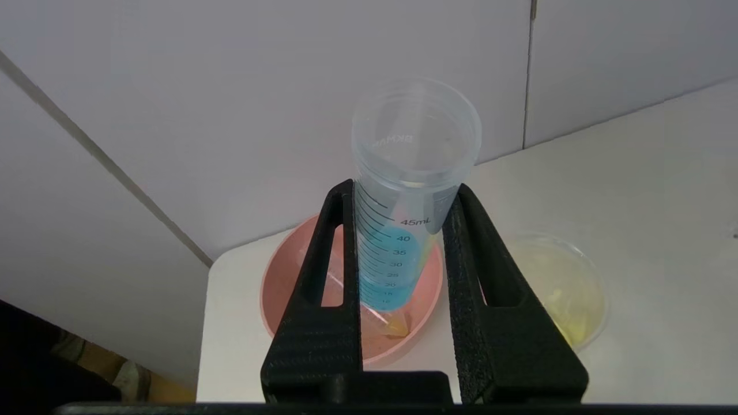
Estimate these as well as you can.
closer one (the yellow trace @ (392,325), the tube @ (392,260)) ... the tube
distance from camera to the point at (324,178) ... 40.3 centimeters
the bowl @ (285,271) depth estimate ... 33.4 centimeters
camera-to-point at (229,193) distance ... 38.7 centimeters
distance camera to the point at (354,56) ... 31.2 centimeters
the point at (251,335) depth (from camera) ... 37.4 centimeters
